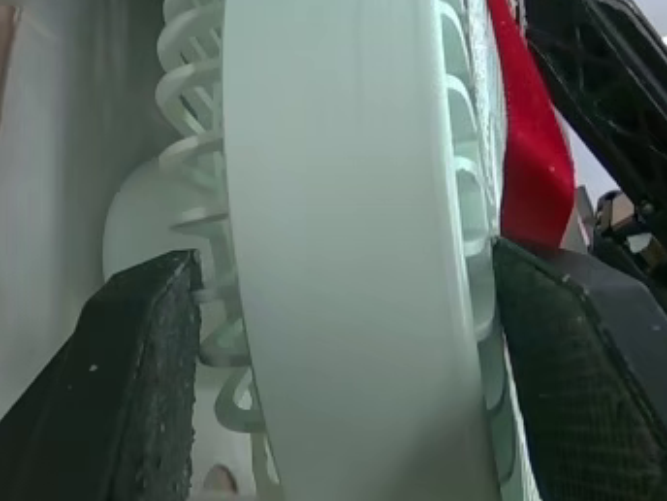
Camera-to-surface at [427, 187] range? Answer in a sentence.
The surface at [427, 187] sits about 3.1 inches away.

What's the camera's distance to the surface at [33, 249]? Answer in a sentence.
It's roughly 5.2 inches from the lens.

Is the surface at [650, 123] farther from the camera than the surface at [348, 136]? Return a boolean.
True

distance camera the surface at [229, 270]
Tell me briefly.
Somewhere near 3.8 inches.

